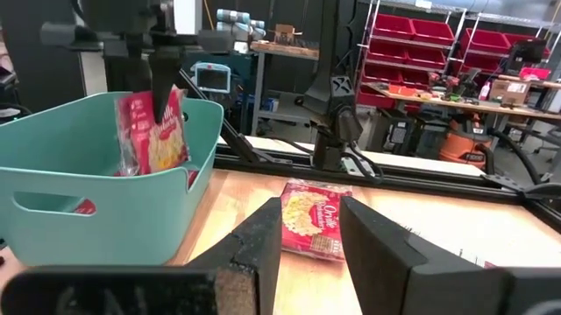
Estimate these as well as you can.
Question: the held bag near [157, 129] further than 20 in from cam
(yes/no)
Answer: no

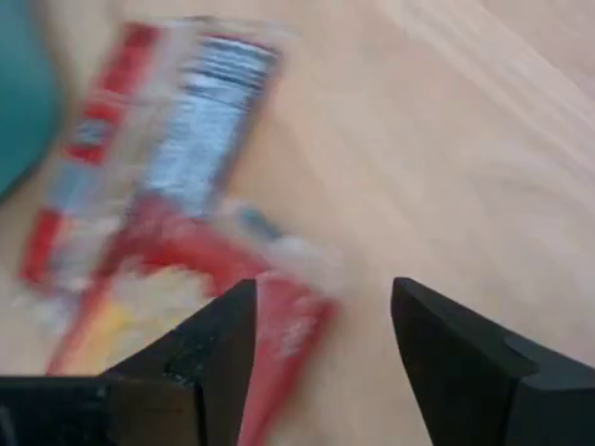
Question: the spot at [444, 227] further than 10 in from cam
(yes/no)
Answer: no

